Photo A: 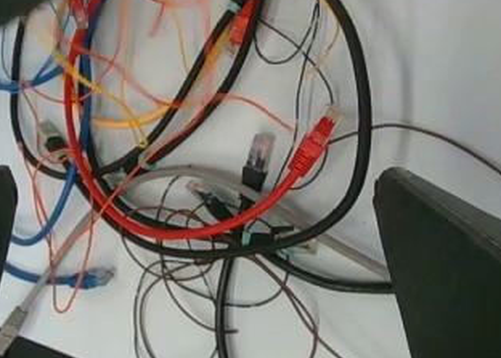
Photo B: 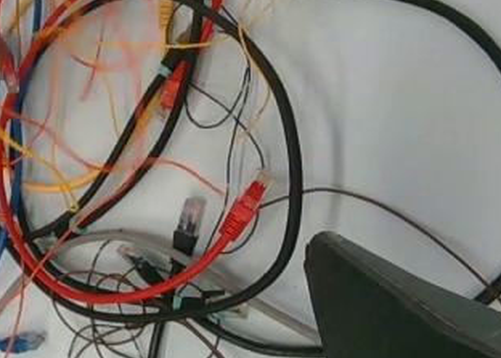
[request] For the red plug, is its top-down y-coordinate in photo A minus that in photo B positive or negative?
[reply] negative
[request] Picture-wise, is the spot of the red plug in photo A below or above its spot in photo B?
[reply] above
